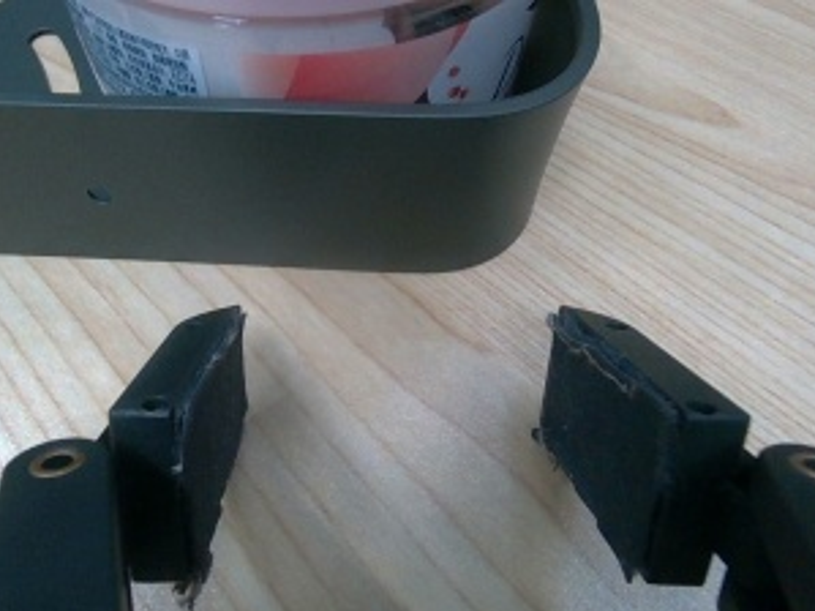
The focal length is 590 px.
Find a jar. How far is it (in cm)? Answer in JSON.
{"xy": [331, 50], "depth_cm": 8.7}
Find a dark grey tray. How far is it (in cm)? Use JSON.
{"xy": [374, 186], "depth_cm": 10.3}
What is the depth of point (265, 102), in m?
0.091
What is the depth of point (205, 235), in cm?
11.8
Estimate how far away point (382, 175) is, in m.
0.101
